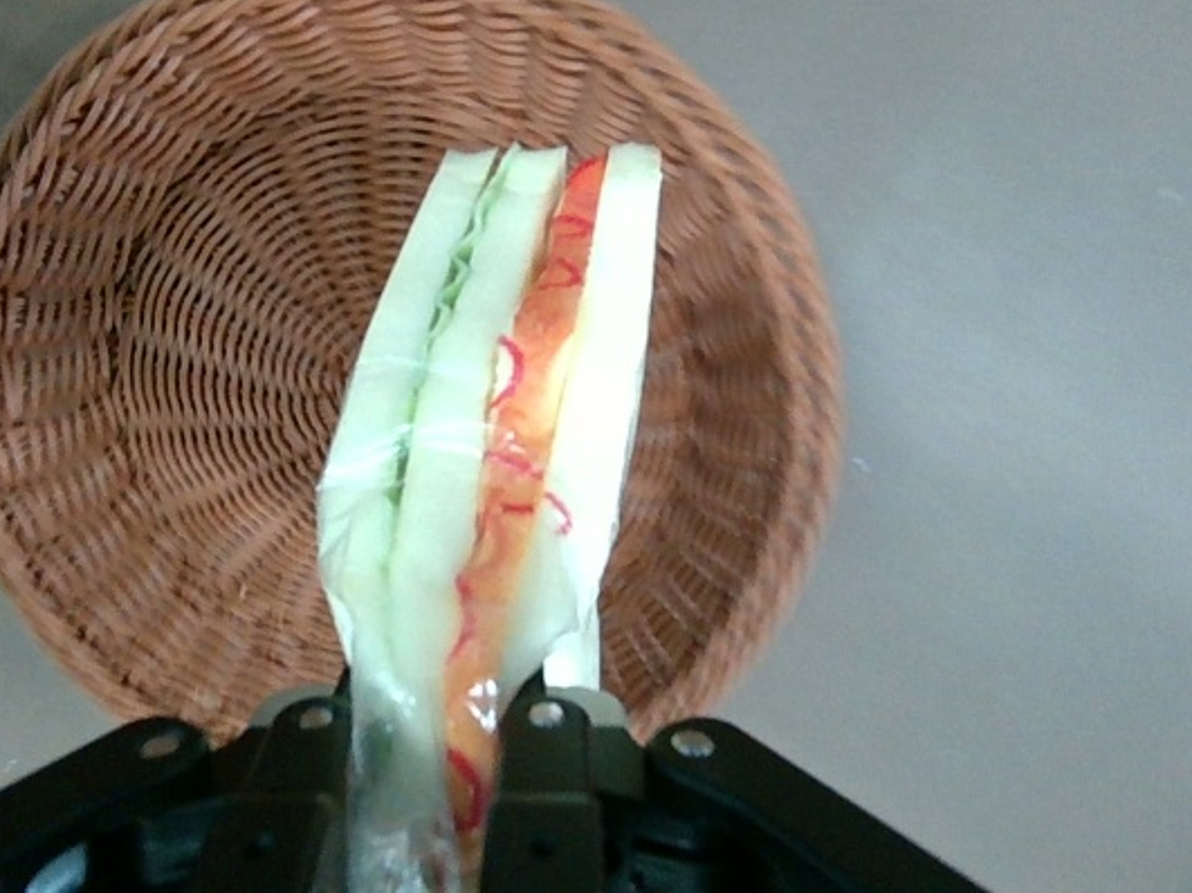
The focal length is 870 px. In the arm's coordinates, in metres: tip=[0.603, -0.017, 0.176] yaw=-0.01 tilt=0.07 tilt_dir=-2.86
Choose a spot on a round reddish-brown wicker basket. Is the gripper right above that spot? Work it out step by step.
Round reddish-brown wicker basket: pixel (135, 400)
Where the gripper would land: (457, 644)
Error right in the image ≈ -0.143 m
Error up in the image ≈ 0.010 m
Image right, in the arm's axes = (cos(yaw), sin(yaw)) = (cos(-0.01), sin(-0.01)) = (1.000, -0.010)
Image up, in the arm's axes = (-sin(yaw), cos(yaw)) = (0.010, 1.000)
Move = error right × image right + error up × image up = -0.143 × (1.000, -0.010) + 0.010 × (0.010, 1.000) = (-0.143, 0.011) m
Target = tip + move = (0.603, -0.017) + (-0.143, 0.011) = (0.460, -0.006) m
Length of the move = √((-0.143)² + 0.011²) = 0.143 m
Lined up (within 0.02 m)? 0.143 ≥ 0.02, so no
